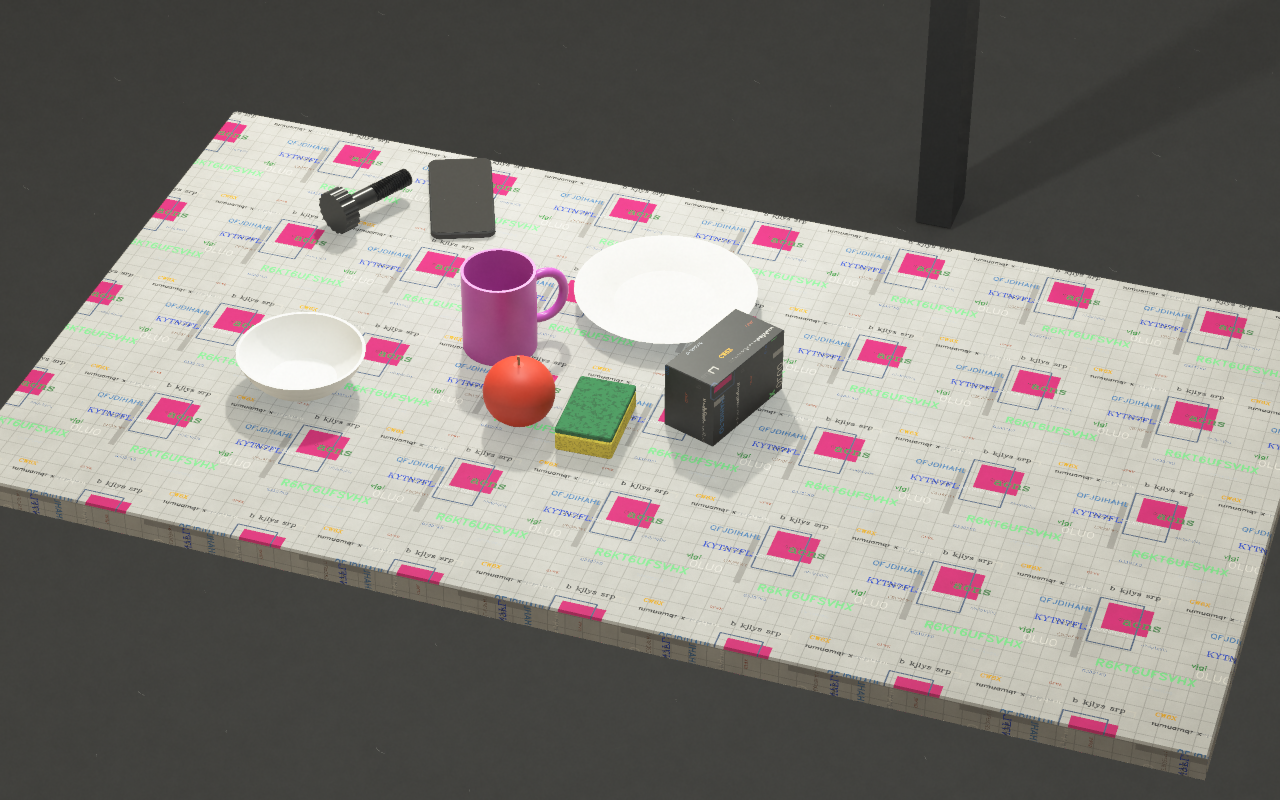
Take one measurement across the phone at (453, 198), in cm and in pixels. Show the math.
True size ≈ 6.9 cm
Edge pixels: (429, 199), (493, 197)
Size in pixels = sqrt((493 - 429)^2 + (199 - 197)^2) = 64 px
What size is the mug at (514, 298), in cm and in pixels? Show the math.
True size ≈ 10.7 cm
Edge pixels: (513, 250), (517, 355)
Size in pixels = sqrt((517 - 513)^2 + (355 - 250)^2) = 105 px
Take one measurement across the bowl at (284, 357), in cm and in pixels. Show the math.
True size ≈ 12.7 cm
Edge pixels: (236, 357), (363, 357)
Size in pixels = 363 - 236 = 127 px
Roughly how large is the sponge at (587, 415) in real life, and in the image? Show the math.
True size ≈ 6.5 cm
Edge pixels: (563, 411), (627, 423)
Size in pixels = sqrt((627 - 563)^2 + (423 - 411)^2) = 65 px
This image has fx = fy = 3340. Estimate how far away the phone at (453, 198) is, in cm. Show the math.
Depth = focal length * true size / size in pixels = 3340 * 6.9 / 64 = 360.1 cm
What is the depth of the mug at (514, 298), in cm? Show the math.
Depth = focal length * true size / size in pixels = 3340 * 10.7 / 105 = 340.4 cm
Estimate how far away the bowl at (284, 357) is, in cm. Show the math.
Depth = focal length * true size / size in pixels = 3340 * 12.7 / 127 = 334.0 cm
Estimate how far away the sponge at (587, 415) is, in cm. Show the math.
Depth = focal length * true size / size in pixels = 3340 * 6.5 / 65 = 334.0 cm
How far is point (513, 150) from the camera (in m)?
5.319
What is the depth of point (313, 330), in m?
3.381
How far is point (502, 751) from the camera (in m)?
4.237
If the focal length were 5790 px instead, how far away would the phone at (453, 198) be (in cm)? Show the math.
Depth = focal length * true size / size in pixels = 5790 * 6.9 / 64 = 624.2 cm
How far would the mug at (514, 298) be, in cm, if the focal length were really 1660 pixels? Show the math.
Depth = focal length * true size / size in pixels = 1660 * 10.7 / 105 = 169.2 cm
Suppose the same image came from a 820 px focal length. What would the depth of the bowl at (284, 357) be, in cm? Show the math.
Depth = focal length * true size / size in pixels = 820 * 12.7 / 127 = 82.0 cm
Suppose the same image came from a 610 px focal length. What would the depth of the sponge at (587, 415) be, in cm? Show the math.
Depth = focal length * true size / size in pixels = 610 * 6.5 / 65 = 61.0 cm
